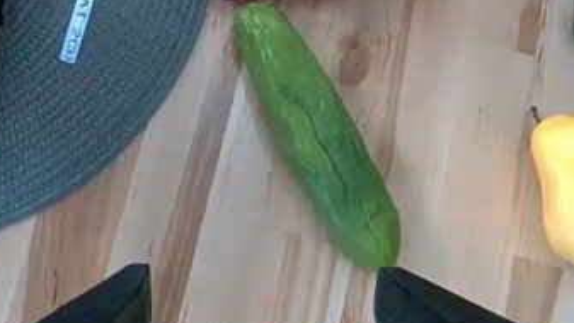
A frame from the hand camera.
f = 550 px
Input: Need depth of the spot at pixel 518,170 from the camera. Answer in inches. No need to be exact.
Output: around 14 in
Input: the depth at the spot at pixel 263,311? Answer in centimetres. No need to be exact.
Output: around 30 cm
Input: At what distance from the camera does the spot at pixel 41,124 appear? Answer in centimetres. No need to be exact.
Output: around 29 cm
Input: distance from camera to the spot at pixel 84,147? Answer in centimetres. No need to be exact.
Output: around 29 cm
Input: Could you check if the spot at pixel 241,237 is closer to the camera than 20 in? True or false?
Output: true
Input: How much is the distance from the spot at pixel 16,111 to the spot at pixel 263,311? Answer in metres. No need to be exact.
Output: around 0.17 m
